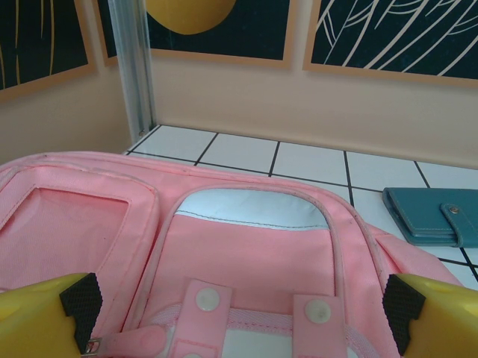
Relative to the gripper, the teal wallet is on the right.
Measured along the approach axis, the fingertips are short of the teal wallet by 18 cm.
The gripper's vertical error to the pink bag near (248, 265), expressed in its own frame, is 5 cm down.
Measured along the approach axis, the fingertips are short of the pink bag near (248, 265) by 7 cm.
